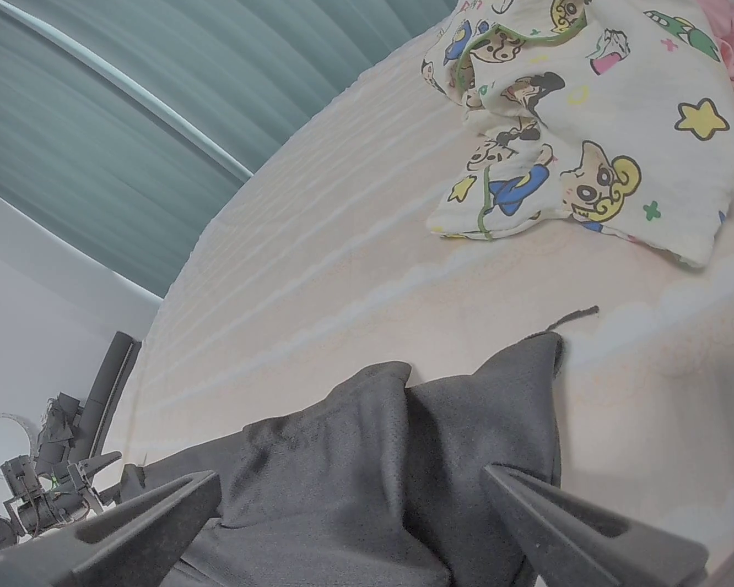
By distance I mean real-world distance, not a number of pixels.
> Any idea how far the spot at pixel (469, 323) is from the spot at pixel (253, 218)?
605mm
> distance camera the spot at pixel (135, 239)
1704mm
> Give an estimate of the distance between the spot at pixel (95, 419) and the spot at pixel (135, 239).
1345mm
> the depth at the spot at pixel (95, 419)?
1339mm
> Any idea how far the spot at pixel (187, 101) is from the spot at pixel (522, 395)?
1733mm
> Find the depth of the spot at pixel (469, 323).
140mm
